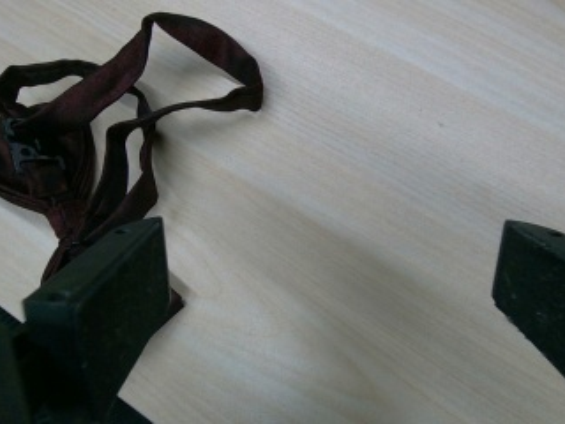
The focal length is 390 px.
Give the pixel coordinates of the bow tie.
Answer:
(57, 151)

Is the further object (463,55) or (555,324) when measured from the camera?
(463,55)

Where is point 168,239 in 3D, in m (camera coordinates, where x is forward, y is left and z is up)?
(0.175, 0.051, -0.012)

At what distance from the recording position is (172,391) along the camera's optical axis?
16.7cm

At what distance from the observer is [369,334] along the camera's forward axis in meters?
0.16

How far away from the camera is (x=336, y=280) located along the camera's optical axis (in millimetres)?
161

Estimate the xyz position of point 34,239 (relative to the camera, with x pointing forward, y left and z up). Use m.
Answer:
(0.186, 0.118, -0.013)

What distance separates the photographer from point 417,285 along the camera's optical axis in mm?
155

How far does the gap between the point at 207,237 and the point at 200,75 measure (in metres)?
0.08

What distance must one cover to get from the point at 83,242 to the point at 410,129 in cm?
14.2

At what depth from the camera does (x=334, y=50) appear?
0.567ft

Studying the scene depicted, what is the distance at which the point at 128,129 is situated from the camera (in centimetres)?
16.7

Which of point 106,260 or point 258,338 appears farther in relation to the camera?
point 258,338

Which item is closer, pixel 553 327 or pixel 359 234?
pixel 553 327

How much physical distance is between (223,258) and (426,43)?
13.0cm

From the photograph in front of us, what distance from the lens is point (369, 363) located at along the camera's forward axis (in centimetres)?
15.5

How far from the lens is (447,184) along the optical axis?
0.518 ft

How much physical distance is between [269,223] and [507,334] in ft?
0.35
